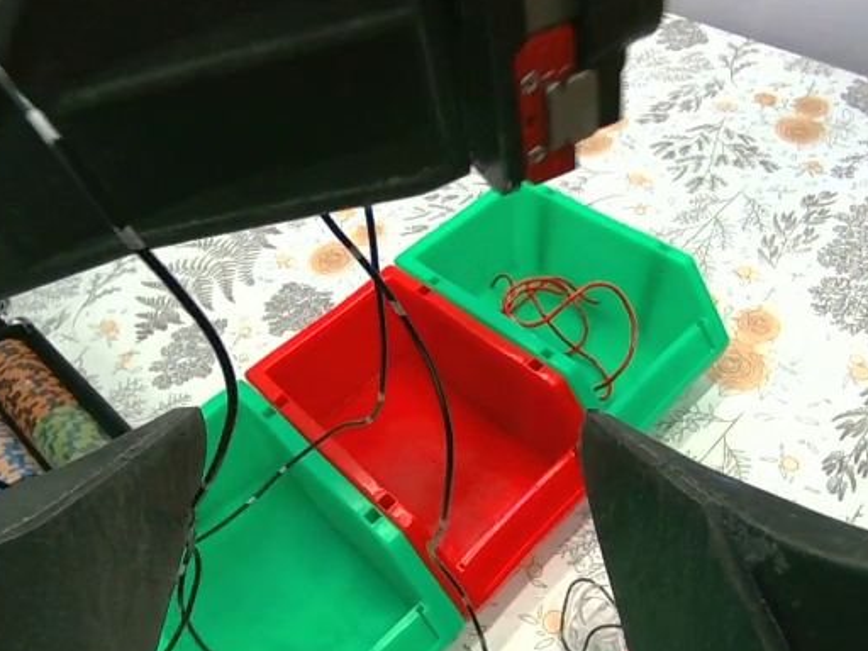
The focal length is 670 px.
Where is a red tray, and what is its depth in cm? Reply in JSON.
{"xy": [516, 409], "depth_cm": 40.2}
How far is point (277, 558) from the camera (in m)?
0.398
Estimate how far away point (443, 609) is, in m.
0.327
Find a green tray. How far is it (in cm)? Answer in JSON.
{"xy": [531, 231], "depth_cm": 48.5}
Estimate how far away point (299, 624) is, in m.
0.372
